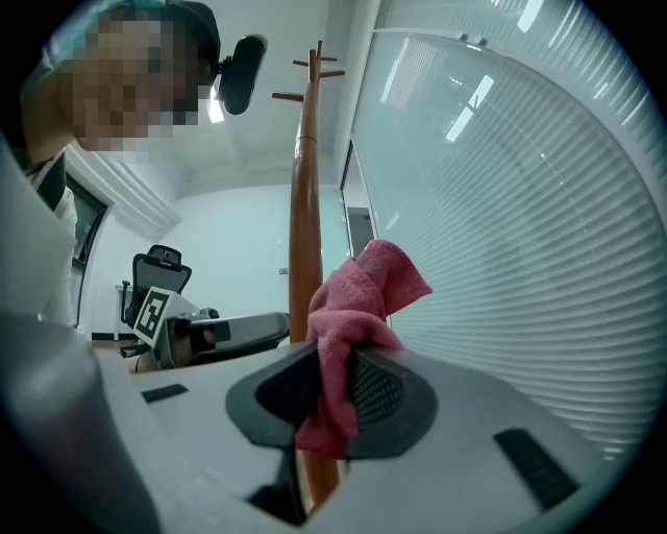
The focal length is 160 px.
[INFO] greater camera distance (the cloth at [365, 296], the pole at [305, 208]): pole
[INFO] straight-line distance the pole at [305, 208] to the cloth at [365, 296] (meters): 0.096
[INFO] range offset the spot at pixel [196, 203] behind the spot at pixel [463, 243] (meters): 1.218
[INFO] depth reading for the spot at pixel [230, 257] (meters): 1.459
